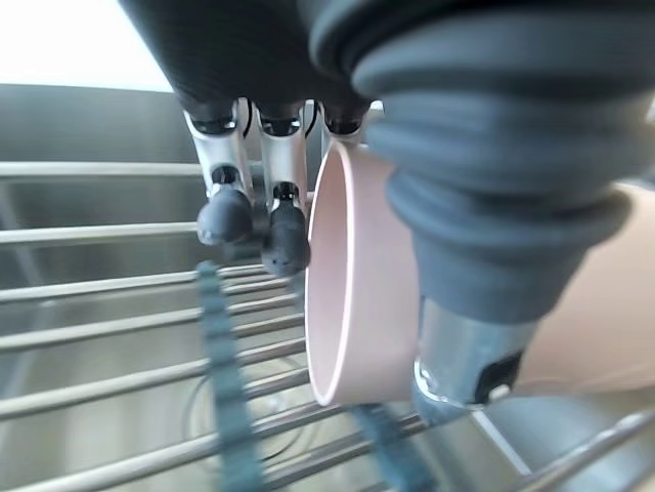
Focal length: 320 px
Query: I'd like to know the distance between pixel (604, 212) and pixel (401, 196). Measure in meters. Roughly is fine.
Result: 0.03 meters
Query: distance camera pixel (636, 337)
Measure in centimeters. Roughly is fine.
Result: 9 centimeters
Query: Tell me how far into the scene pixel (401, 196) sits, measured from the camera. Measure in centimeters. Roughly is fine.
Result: 5 centimeters
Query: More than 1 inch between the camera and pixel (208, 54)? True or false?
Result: true
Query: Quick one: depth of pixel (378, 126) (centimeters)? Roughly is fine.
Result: 5 centimeters
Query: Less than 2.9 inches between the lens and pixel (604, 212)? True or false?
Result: true
